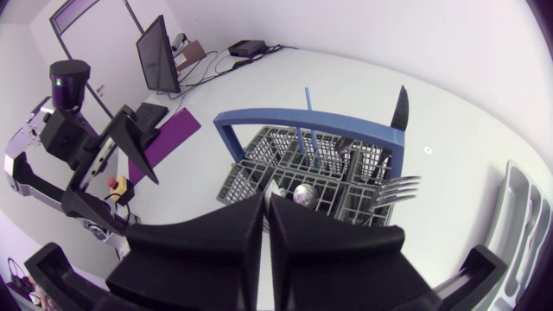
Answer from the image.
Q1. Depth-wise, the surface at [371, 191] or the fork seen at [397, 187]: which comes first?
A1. The fork seen at [397, 187].

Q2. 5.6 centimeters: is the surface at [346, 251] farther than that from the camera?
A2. No.

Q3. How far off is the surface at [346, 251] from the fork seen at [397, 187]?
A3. Approx. 11.2 centimeters.

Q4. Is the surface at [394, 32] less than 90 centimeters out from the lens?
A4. Yes.

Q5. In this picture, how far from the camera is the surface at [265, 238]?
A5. Approx. 31.5 centimeters.

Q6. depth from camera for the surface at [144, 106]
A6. Approx. 102.4 centimeters.

